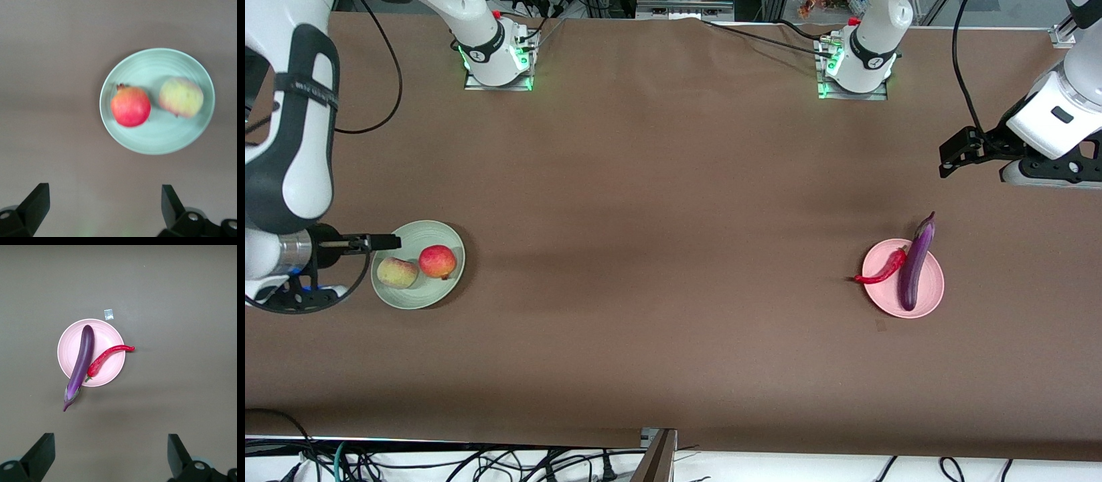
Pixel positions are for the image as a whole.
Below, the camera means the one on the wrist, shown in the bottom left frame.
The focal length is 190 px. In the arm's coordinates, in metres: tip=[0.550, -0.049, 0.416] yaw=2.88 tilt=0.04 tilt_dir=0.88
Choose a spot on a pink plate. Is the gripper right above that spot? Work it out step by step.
Pink plate: pixel (112, 337)
Where the gripper would land: (123, 368)
Error right in the picture ≈ -0.030 m
Error up in the picture ≈ 0.093 m
Picture right, in the arm's axes = (cos(yaw), sin(yaw)) = (cos(2.88), sin(2.88)) = (-0.966, 0.259)
Picture up, in the arm's axes = (-sin(yaw), cos(yaw)) = (-0.259, -0.966)
Move = error right * picture right + error up * picture up = -0.030 * (-0.966, 0.259) + 0.093 * (-0.259, -0.966) = (0.005, -0.098) m
Goal = tip + move = (0.550, -0.049) + (0.005, -0.098) = (0.555, -0.147) m
Length of the move = sqrt(0.005^2 + (-0.098)^2) = 0.098 m
Lined up (within 0.02 m)? 0.098 >= 0.02, so no
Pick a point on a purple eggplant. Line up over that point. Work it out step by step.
Purple eggplant: pixel (79, 368)
Where the gripper would land: (123, 368)
Error right in the picture ≈ -0.120 m
Error up in the picture ≈ 0.009 m
Picture right, in the arm's axes = (cos(yaw), sin(yaw)) = (cos(2.88), sin(2.88)) = (-0.966, 0.259)
Picture up, in the arm's axes = (-sin(yaw), cos(yaw)) = (-0.259, -0.966)
Move = error right * picture right + error up * picture up = -0.120 * (-0.966, 0.259) + 0.009 * (-0.259, -0.966) = (0.114, -0.040) m
Goal = tip + move = (0.550, -0.049) + (0.114, -0.040) = (0.664, -0.089) m
Length of the move = sqrt(0.114^2 + (-0.040)^2) = 0.121 m
Lined up already (within 0.02 m)? 0.121 >= 0.02, so no
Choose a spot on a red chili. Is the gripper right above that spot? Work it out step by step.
Red chili: pixel (107, 355)
Where the gripper would land: (123, 368)
Error right in the picture ≈ -0.043 m
Error up in the picture ≈ 0.041 m
Picture right, in the arm's axes = (cos(yaw), sin(yaw)) = (cos(2.88), sin(2.88)) = (-0.966, 0.259)
Picture up, in the arm's axes = (-sin(yaw), cos(yaw)) = (-0.259, -0.966)
Move = error right * picture right + error up * picture up = -0.043 * (-0.966, 0.259) + 0.041 * (-0.259, -0.966) = (0.031, -0.051) m
Goal = tip + move = (0.550, -0.049) + (0.031, -0.051) = (0.581, -0.100) m
Length of the move = sqrt(0.031^2 + (-0.051)^2) = 0.060 m
Lined up (within 0.02 m)? 0.060 >= 0.02, so no
